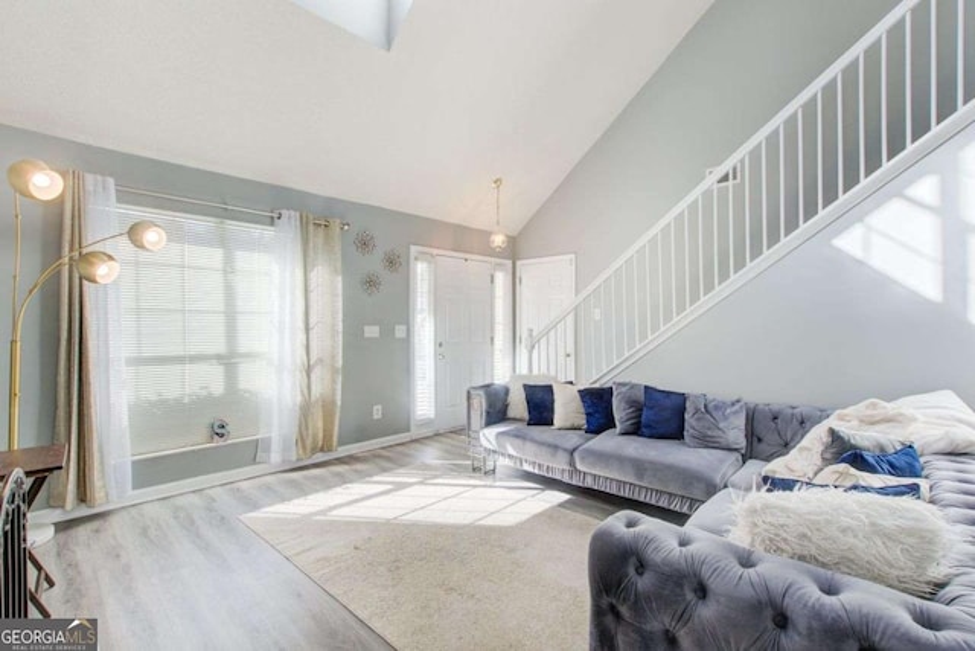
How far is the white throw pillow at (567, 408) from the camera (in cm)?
370.9
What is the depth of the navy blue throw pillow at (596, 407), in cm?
358.4
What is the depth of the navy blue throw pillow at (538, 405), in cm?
385.5
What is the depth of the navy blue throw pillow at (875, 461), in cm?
164.4
